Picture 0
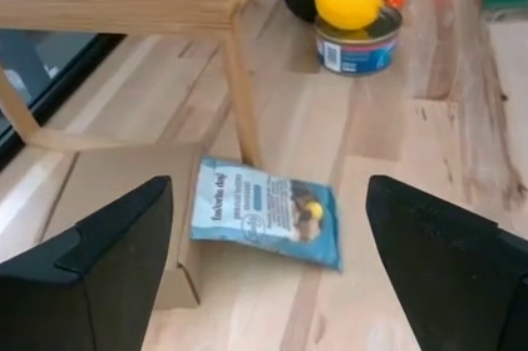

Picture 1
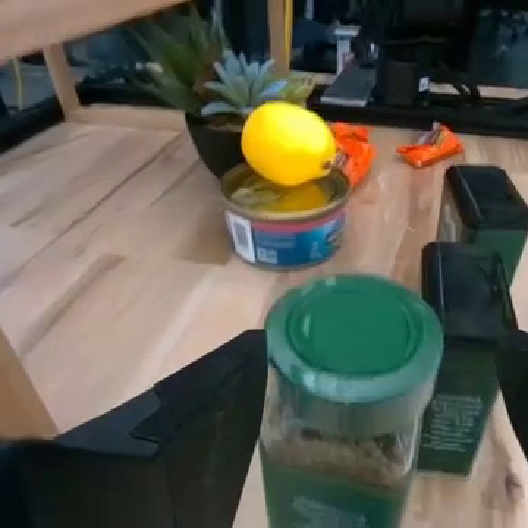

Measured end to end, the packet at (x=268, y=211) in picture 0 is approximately 10.2 cm.
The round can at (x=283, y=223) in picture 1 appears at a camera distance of 29.1 cm.
